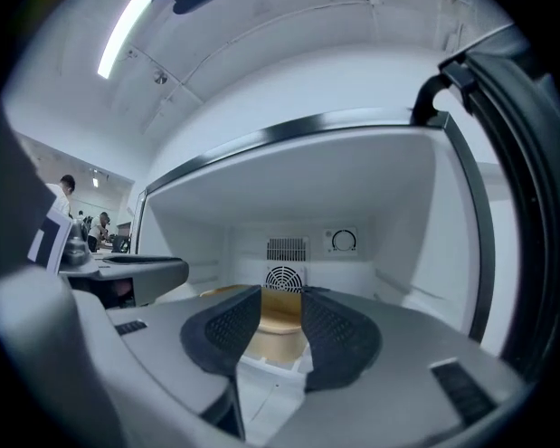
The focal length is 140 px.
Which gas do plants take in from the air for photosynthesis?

Carbon dioxide

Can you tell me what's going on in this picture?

A gripper with dark textured fingers is reaching into an open, white-walled compartment that looks like a small fridge, with a tan, rounded object inside and people in the background.

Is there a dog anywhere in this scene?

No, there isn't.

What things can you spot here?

I can see a gripper, an open white compartment with a vent and a dial, a tan object, a ceiling light and some people.

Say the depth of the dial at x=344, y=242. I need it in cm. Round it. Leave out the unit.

25

